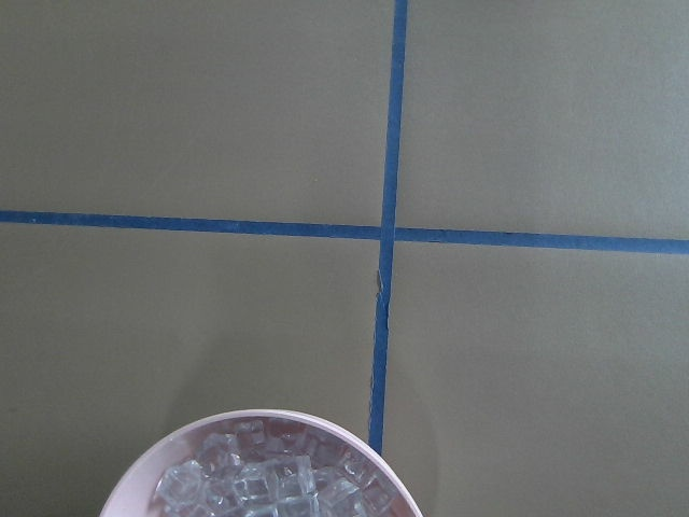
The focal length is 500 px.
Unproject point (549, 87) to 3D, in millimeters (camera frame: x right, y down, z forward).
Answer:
(154, -128, 376)

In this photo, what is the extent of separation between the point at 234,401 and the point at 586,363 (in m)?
0.260

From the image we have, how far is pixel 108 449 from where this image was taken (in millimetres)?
386

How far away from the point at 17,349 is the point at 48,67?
9.35 inches

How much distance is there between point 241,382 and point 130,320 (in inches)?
4.04

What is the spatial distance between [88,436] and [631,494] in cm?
40.3

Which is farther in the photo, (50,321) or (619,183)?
(50,321)

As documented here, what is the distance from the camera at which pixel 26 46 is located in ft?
1.398

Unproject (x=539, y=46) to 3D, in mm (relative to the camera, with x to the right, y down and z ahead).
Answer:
(148, -160, 380)

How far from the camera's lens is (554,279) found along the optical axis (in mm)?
363

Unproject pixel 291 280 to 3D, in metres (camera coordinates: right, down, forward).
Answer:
(-0.042, 0.018, 0.383)

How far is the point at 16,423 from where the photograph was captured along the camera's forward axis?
39.6 cm

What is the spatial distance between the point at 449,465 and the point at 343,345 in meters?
0.115

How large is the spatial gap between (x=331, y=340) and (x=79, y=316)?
205 millimetres

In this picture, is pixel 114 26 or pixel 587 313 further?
pixel 114 26

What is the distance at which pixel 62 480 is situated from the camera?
388 mm

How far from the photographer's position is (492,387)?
1.184 ft

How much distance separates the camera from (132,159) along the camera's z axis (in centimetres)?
40.6

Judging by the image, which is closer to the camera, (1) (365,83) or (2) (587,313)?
(2) (587,313)

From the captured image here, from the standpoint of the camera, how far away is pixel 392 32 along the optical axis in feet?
1.290

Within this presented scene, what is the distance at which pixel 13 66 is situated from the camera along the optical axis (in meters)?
0.426
